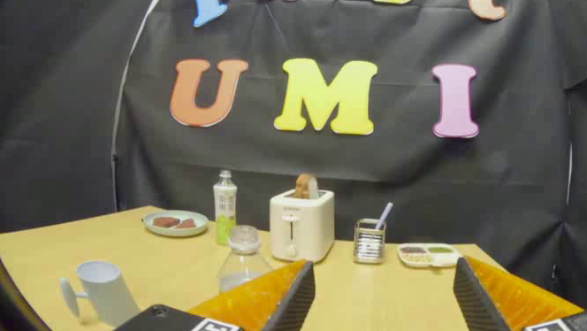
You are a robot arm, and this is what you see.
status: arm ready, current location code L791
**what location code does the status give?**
L791

**How far is the metal holder at x=369, y=241 from me, looking through this camera in centimeters? Use a full sentence.**
Relative to the camera, the metal holder at x=369, y=241 sits at a depth of 64.9 centimeters.

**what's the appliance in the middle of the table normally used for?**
it's used for toasting slices of bread.

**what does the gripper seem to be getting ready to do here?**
handle items on the table

**Is the point at x=281, y=284 farther from the camera than the point at x=366, y=240, or is it the other way around? Use a full sentence.**
In this photo, of the point at x=281, y=284 and the point at x=366, y=240, the more distant one is the point at x=366, y=240.

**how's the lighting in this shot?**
it's bright and fairly even, with the tabletop looking a bit washed out.

**closer one? the small divided dish at x=427, y=256 / the taller bottle at x=224, y=205
Use a full sentence.**
The small divided dish at x=427, y=256 and the taller bottle at x=224, y=205 differ in depth, and the closer of them is the small divided dish.

